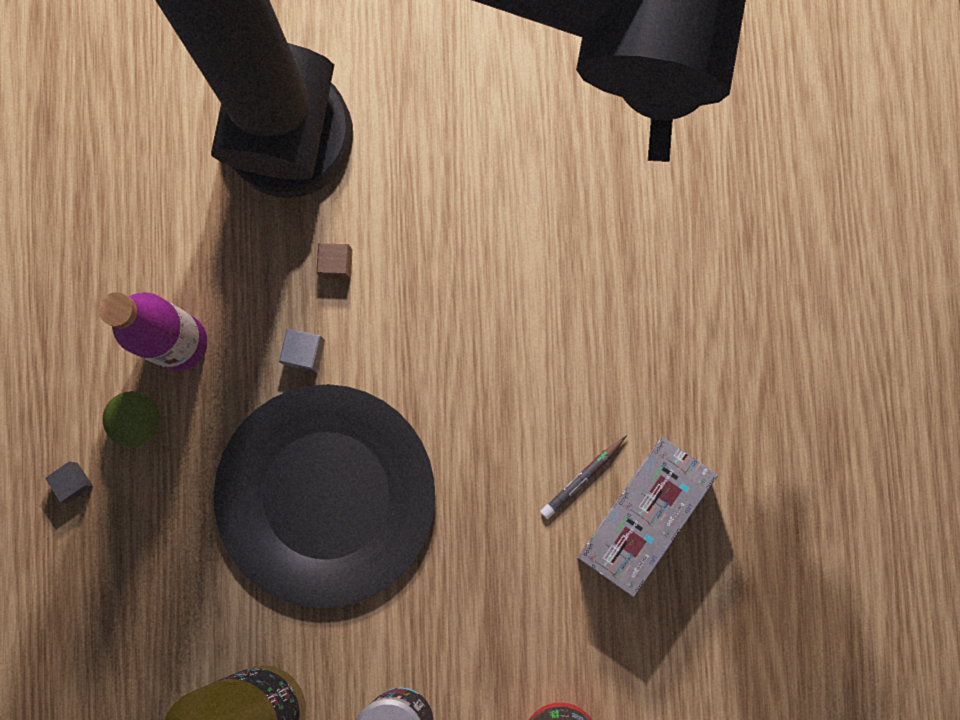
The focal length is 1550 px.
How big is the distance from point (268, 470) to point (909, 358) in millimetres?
656

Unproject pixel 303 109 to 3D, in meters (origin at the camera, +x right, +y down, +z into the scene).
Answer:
(-0.167, -0.237, 1.465)

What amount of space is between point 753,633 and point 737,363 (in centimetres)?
26.9

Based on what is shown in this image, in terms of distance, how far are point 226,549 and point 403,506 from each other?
0.183 metres

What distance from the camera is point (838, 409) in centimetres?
155.5

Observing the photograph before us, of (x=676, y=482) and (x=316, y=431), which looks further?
(x=316, y=431)

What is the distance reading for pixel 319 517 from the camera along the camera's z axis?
1.565 m

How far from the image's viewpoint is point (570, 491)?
5.078 ft

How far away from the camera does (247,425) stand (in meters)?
1.569

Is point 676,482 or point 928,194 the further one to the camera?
point 928,194

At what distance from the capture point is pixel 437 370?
1580 millimetres

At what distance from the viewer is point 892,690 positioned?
1.521 meters

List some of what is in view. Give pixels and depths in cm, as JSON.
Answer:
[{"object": "cube", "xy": [301, 350], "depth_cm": 155.4}, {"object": "block", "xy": [334, 261], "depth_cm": 156.6}]

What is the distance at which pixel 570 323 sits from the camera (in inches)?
62.15

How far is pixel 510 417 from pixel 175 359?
33.9 centimetres

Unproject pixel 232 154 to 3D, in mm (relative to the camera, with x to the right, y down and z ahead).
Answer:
(-238, -198, 1493)

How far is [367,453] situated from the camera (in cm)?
157.0
